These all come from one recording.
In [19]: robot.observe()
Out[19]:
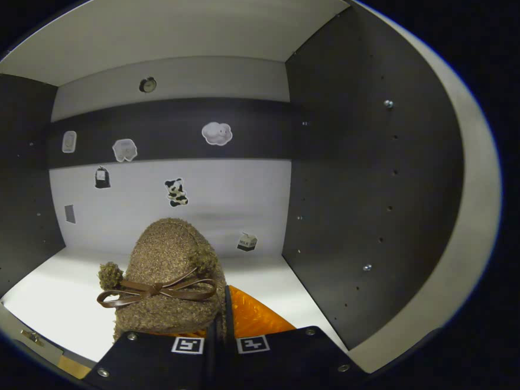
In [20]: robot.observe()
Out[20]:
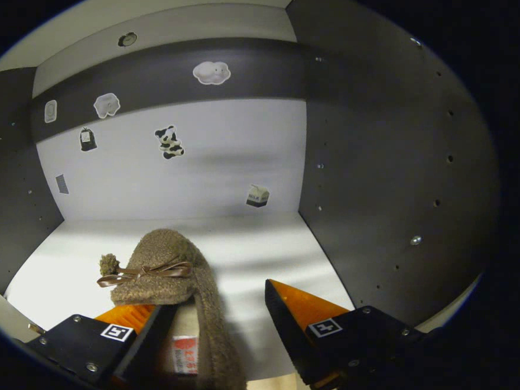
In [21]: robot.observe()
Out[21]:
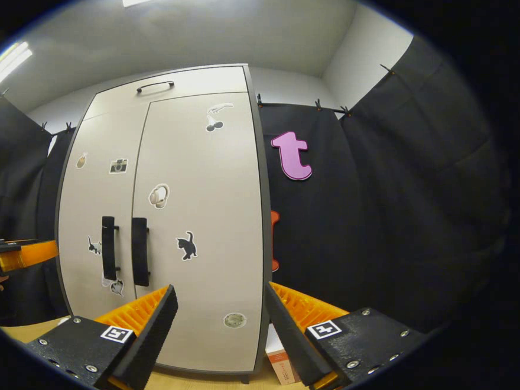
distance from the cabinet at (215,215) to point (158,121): 284 millimetres
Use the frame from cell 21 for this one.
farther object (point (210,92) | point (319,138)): point (319,138)
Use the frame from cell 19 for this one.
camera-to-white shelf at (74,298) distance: 129 millimetres
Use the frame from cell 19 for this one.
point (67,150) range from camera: 209 millimetres
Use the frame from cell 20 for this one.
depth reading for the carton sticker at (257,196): 314 millimetres
